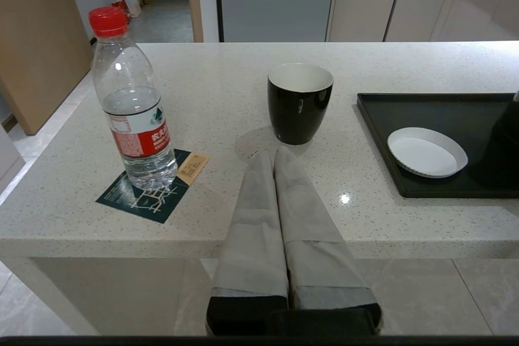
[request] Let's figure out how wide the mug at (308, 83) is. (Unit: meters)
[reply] The mug at (308, 83): about 0.080 m.
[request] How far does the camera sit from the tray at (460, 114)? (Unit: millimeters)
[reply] Looks like 526 mm.
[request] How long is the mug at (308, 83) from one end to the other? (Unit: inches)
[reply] close to 4.7 in
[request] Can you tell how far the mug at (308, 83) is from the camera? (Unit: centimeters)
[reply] It's about 46.8 cm away.
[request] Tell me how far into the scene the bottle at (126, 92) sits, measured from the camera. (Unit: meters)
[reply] The camera is 0.309 m from the bottle at (126, 92).
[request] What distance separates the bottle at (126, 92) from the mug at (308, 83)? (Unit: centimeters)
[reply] It comes to 27.1 cm.
